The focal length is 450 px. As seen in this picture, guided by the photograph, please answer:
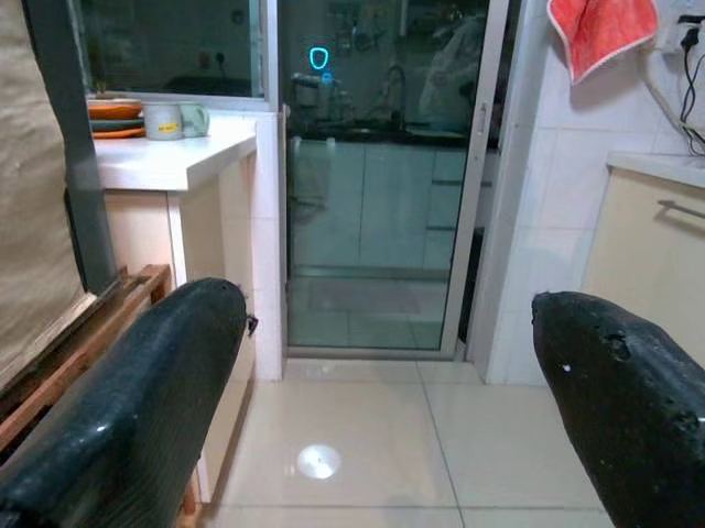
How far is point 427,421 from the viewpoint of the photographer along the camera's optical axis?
3.884 ft

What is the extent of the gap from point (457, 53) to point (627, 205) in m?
0.573

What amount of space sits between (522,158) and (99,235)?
38.96 inches

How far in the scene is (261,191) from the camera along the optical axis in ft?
3.687

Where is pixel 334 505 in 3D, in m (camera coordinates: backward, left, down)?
(-0.950, 0.039, 0.523)

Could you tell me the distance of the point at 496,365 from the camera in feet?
4.293

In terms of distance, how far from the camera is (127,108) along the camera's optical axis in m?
0.874

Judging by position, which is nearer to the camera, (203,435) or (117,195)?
(203,435)

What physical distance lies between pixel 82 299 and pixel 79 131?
0.186 meters

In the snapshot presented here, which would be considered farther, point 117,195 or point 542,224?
point 542,224

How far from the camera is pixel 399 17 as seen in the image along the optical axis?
1136 mm

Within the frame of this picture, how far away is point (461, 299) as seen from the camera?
1377mm

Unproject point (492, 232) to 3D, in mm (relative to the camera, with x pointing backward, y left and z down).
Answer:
(-1285, -403, -77)

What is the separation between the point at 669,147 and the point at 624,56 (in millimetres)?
253

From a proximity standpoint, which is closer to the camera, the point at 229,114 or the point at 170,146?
the point at 170,146

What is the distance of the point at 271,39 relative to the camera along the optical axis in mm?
1069

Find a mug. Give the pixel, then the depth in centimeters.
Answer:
(165, 120), 91.3 centimeters

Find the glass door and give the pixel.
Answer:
(373, 197)

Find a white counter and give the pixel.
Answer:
(165, 154)

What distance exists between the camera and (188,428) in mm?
73
